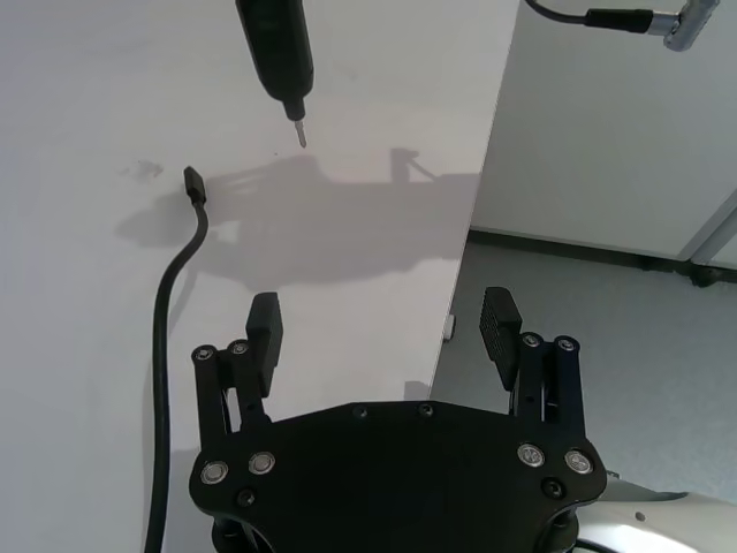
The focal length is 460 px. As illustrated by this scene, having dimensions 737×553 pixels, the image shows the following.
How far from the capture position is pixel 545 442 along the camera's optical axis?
103mm

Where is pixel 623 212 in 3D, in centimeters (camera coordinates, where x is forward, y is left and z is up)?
(107.8, -61.4, 15.8)

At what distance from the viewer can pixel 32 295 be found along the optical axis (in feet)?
0.83

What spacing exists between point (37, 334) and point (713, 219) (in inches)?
49.76

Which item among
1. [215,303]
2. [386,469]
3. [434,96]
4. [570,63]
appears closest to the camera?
[386,469]

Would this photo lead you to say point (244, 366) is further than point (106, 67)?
No

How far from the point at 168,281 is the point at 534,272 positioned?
113.5 centimetres

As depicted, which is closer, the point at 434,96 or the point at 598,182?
the point at 434,96

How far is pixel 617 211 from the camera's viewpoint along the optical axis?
1.08 metres

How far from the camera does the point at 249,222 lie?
28.5cm

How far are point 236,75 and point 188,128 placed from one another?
0.08 meters

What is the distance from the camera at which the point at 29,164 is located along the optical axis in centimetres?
31.1

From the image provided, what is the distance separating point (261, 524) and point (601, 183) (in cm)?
111.8

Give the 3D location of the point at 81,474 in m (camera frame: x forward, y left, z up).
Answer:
(0.199, 0.127, -0.087)

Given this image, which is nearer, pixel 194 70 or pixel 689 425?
pixel 194 70

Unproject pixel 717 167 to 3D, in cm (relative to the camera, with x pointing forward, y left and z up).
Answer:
(92.8, -72.6, 22.9)

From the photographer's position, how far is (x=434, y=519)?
0.09 m

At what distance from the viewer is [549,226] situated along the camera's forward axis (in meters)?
1.16

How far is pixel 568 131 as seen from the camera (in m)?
0.94

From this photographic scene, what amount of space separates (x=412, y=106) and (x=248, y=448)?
0.32m

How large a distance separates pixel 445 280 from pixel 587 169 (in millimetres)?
898

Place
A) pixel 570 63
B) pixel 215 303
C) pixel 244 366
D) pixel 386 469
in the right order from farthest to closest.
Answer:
pixel 570 63 > pixel 215 303 > pixel 244 366 > pixel 386 469

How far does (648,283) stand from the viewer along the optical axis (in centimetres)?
122.9
